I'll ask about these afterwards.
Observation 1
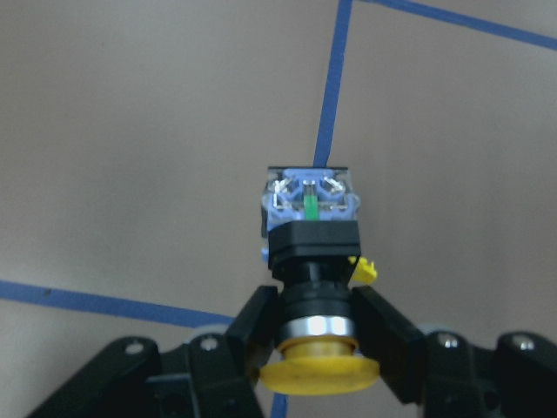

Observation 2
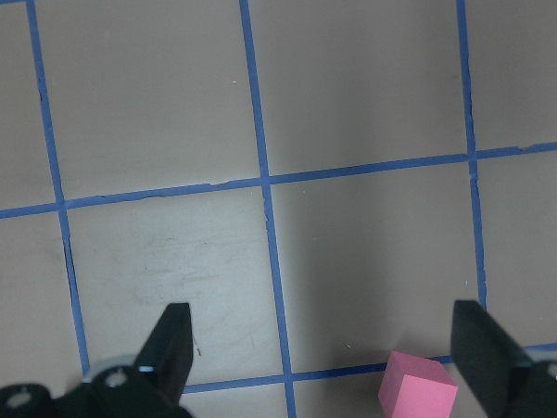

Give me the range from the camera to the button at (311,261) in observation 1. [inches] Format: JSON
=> {"estimate_in": 5.4}
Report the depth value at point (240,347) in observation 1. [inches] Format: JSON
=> {"estimate_in": 4.2}
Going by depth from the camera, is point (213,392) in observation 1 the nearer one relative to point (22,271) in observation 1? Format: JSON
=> {"estimate": true}
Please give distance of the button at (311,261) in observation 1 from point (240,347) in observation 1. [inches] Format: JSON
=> {"estimate_in": 1.6}
